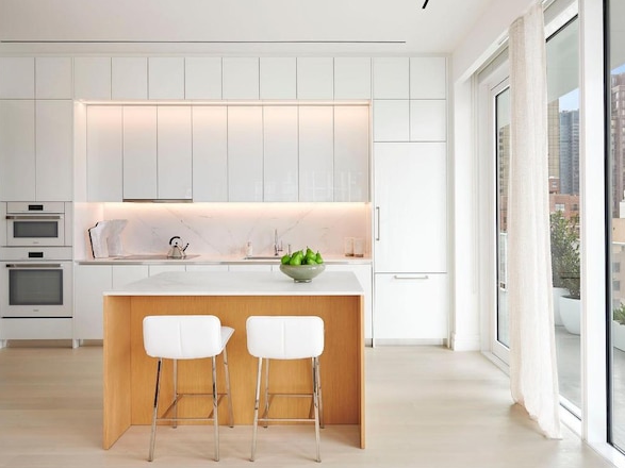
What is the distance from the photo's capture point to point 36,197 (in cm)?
534

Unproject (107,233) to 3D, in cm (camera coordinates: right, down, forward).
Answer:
(-225, -1, 574)

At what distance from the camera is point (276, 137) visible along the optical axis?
5.65 m

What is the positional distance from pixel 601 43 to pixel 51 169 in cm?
491

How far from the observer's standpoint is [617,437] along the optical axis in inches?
114

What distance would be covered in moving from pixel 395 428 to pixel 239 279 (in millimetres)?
1367

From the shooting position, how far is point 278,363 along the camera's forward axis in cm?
341

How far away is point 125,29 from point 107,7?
18.8 inches

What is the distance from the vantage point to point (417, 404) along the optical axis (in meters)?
3.69

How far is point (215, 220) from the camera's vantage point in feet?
19.6

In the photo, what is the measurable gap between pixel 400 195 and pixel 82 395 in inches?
135

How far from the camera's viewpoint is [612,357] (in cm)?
289

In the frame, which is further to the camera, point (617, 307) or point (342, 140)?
point (342, 140)

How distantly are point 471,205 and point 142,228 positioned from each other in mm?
3598

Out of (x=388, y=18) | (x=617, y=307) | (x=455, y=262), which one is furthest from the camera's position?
(x=455, y=262)

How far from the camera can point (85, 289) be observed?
17.5 ft

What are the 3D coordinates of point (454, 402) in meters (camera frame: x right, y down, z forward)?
(1.01, 1.20, 3.74)

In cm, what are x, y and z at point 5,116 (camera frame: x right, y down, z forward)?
(-312, -120, 534)

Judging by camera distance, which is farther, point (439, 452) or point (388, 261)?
point (388, 261)

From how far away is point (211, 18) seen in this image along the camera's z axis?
446cm

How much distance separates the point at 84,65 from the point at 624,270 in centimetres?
512

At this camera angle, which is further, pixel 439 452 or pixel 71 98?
pixel 71 98

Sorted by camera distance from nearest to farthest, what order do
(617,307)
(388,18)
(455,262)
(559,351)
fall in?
(617,307), (559,351), (388,18), (455,262)
